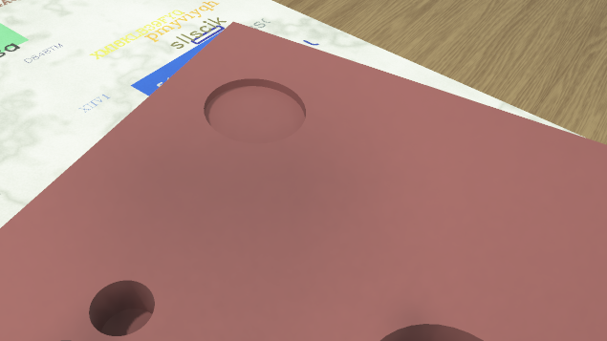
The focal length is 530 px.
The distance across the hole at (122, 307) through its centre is 1.5 centimeters.
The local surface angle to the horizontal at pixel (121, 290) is 90 deg.
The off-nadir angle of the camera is 45 deg.
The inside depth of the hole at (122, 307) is 1.3 centimeters.
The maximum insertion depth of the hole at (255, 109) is 0.3 centimeters.
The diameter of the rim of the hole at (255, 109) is 3.4 centimeters.
